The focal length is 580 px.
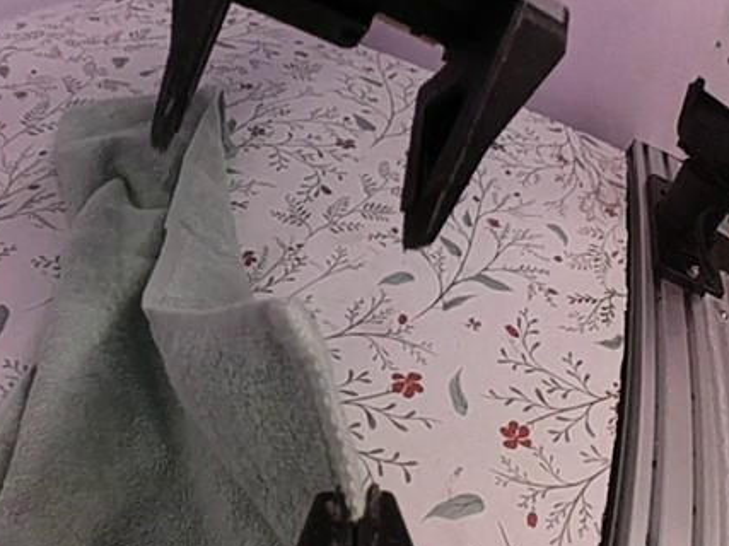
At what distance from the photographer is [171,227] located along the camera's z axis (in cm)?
28.9

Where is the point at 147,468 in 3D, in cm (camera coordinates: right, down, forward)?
(-8.6, 8.0, 21.6)

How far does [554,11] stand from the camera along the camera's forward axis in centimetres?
16.2

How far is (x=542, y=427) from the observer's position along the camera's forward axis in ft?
0.971

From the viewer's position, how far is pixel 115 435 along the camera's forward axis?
0.718 feet

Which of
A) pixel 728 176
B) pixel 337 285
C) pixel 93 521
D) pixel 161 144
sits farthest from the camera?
pixel 728 176

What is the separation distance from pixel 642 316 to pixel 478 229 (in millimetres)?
140

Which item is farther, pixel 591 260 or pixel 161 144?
pixel 591 260

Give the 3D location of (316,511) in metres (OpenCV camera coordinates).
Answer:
(-0.007, 0.037, 0.086)

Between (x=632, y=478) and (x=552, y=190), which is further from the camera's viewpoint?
(x=552, y=190)

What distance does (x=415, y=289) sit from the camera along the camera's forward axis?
0.361m

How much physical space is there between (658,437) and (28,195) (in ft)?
1.378

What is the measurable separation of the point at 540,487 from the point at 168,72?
0.803 ft

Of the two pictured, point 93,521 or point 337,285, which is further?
point 337,285

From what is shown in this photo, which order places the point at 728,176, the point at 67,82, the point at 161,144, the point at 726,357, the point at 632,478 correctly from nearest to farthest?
the point at 161,144
the point at 632,478
the point at 726,357
the point at 728,176
the point at 67,82

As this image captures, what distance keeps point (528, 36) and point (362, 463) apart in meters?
0.193

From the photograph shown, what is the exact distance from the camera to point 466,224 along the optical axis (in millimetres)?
431

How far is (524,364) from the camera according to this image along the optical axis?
33.0cm

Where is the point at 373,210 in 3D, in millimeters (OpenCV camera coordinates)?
(6, -44, 414)

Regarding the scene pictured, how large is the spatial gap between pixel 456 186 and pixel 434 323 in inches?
7.27

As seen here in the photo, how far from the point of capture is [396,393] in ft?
0.966

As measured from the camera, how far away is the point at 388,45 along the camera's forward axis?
2.316ft

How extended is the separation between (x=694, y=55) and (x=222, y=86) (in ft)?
1.823
